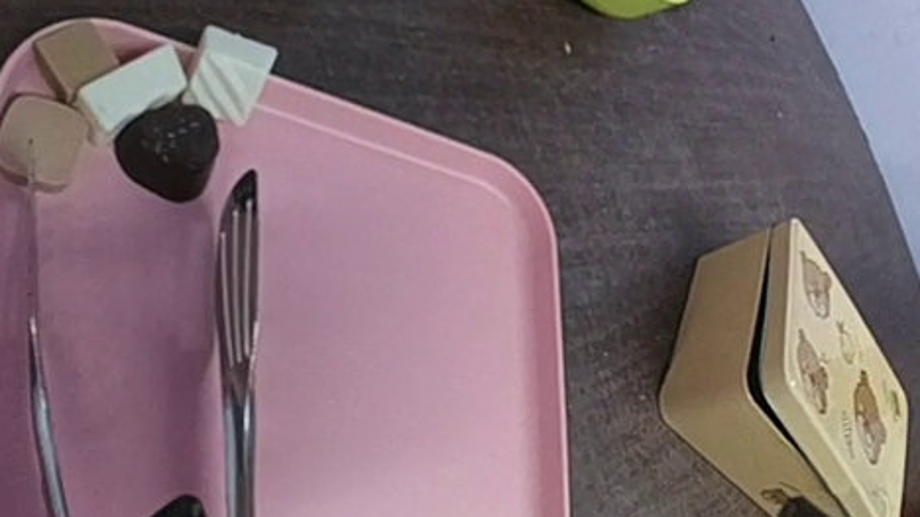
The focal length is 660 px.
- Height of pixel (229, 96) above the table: 2.0 cm
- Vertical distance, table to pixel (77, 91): 2.0 cm
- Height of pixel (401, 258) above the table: 0.0 cm
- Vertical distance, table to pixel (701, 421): 1.8 cm
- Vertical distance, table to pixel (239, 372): 2.8 cm
